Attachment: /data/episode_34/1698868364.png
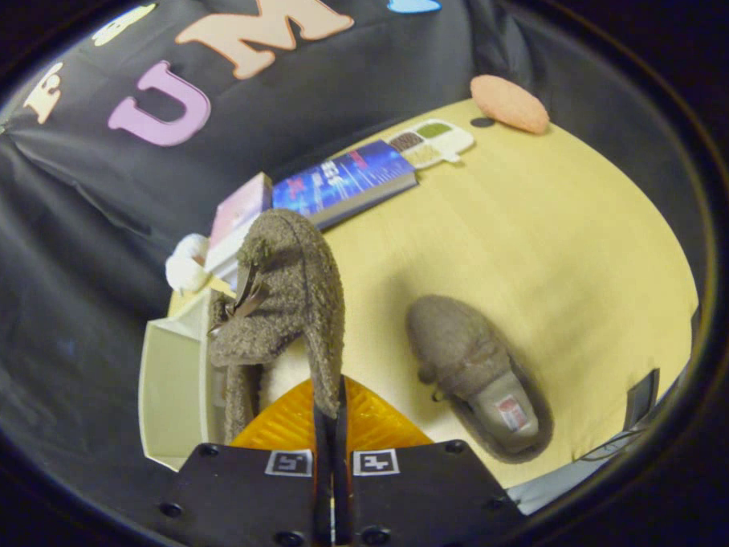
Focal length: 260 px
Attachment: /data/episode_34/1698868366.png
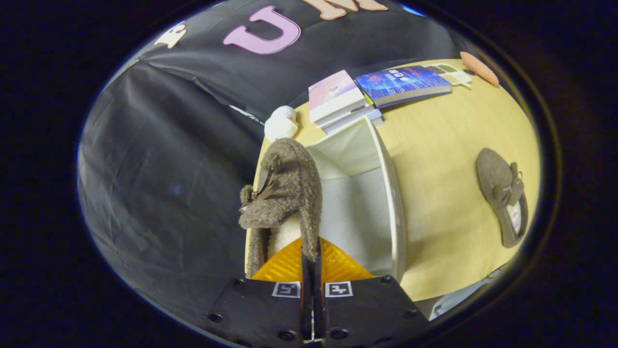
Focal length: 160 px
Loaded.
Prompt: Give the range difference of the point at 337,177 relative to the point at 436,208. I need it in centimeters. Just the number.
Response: 14.7

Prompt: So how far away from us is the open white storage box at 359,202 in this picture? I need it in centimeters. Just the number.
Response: 33.3

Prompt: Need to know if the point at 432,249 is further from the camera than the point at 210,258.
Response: No.

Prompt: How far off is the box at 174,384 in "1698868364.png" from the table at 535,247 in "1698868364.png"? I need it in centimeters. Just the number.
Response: 59.1

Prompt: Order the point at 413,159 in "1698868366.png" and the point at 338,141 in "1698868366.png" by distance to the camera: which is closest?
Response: point at 338,141 in "1698868366.png"

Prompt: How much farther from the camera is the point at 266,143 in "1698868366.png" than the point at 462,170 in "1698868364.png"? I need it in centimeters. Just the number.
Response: 30.7

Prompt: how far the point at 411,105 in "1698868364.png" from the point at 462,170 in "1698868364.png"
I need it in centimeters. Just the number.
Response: 37.4

